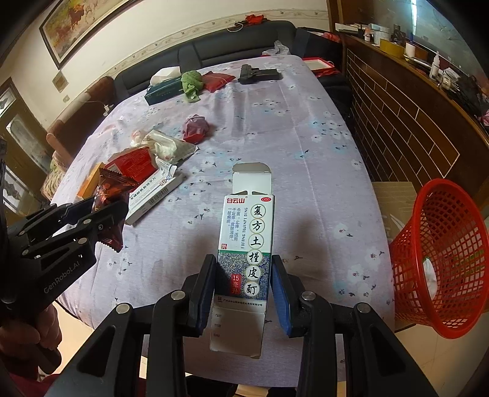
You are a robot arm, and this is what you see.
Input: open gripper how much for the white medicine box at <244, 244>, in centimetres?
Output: 3.3
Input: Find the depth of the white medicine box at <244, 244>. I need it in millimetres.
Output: 112
